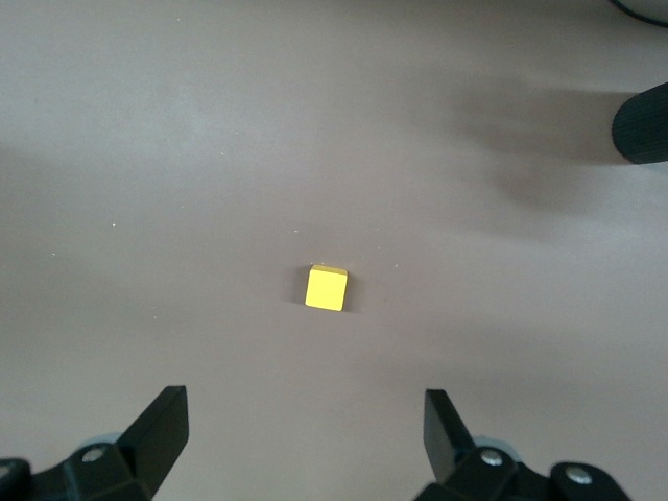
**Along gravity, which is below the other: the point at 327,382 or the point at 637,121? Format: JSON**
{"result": "point at 327,382"}

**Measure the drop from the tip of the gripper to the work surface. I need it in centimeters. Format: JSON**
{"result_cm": 41.8}

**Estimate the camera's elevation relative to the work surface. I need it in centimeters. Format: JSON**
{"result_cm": 57.4}

